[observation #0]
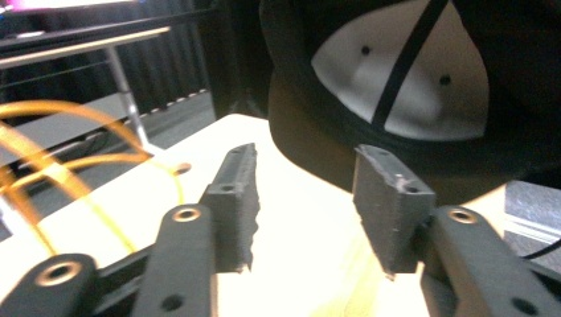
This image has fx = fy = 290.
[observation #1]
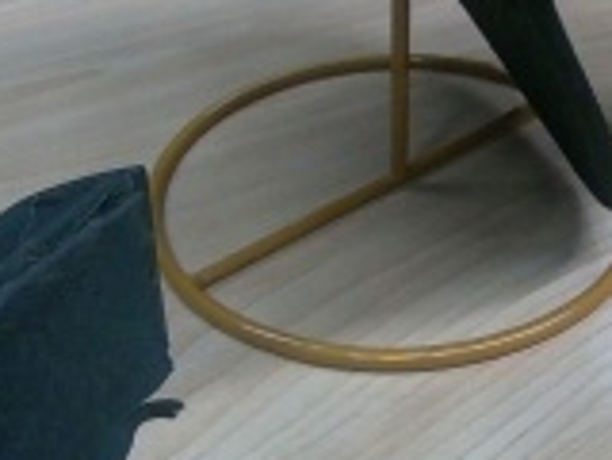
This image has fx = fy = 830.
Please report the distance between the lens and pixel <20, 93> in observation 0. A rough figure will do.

5 feet from the camera.

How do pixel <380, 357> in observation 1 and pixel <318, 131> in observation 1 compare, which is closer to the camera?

It's pixel <380, 357> in observation 1.

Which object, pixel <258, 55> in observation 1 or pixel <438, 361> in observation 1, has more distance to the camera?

Pixel <258, 55> in observation 1 is the more distant one.

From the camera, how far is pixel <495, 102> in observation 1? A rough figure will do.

Close to 1 foot.

